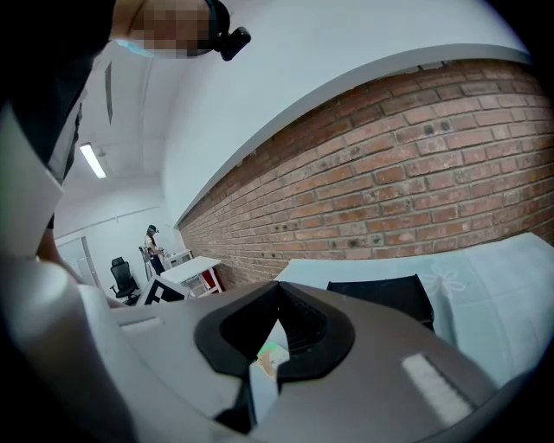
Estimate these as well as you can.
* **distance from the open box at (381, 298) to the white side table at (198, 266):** 1.480 m
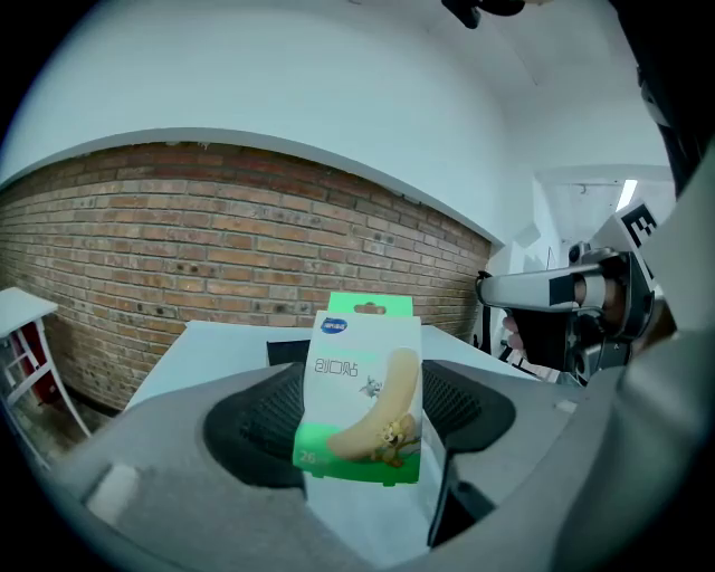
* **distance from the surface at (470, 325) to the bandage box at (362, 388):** 1.530 m
